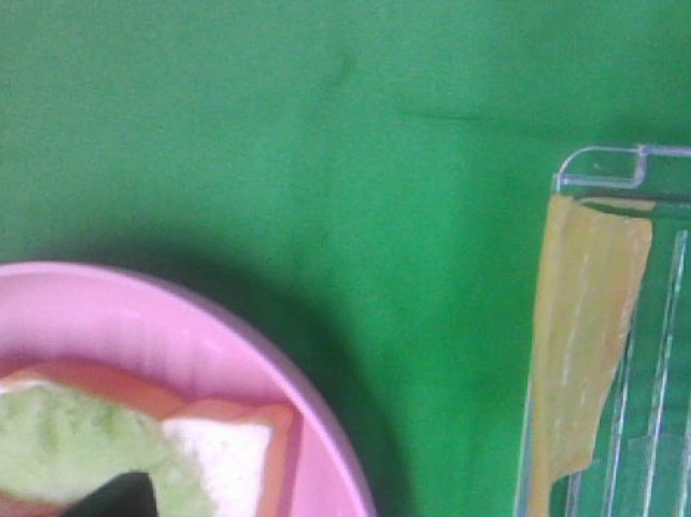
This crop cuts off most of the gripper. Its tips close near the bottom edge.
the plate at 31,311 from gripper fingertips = 0.197 metres
